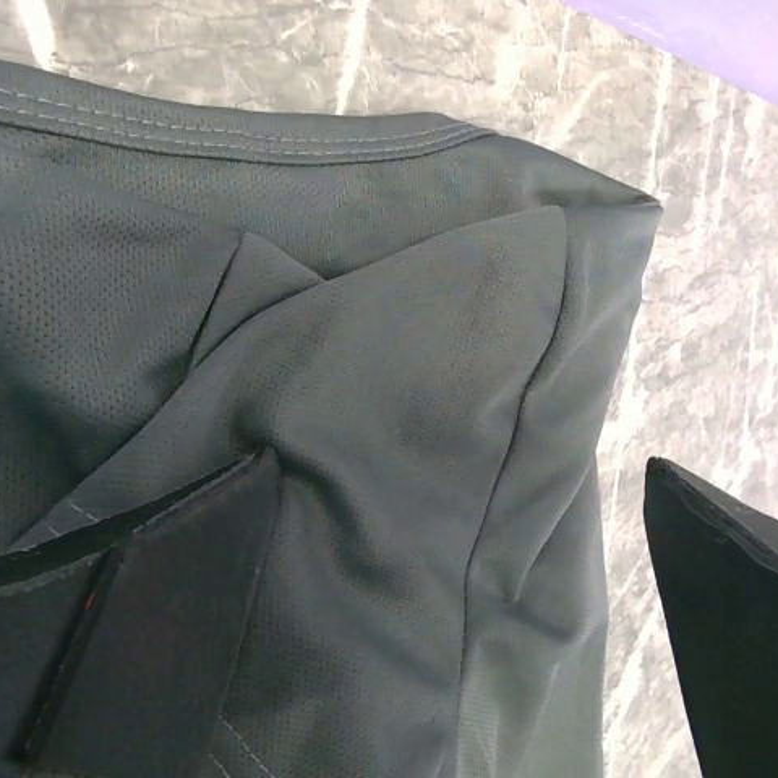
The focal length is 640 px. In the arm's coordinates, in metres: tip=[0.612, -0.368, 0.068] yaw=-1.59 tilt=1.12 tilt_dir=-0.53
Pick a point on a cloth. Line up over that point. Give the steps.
Cloth: at (406, 375)
Where the gripper would land: (401, 462)
Error right in the image: about -0.001 m
Error up in the image: about 0.023 m
Image right, in the arm's axes = (cos(yaw), sin(yaw)) = (cos(-1.59), sin(-1.59)) = (-0.019, -1.000)
Image up, in the arm's axes = (-sin(yaw), cos(yaw)) = (1.000, -0.019)
Move = error right * image right + error up * image up = -0.001 * (-0.019, -1.000) + 0.023 * (1.000, -0.019) = (0.023, 0.001) m
Target = tip + move = (0.612, -0.368) + (0.023, 0.001) = (0.635, -0.367) m
Distance to move = sqrt(0.023^2 + 0.001^2) = 0.023 m
Lined up before the move (within 0.02 m)? 0.023 >= 0.02, so no
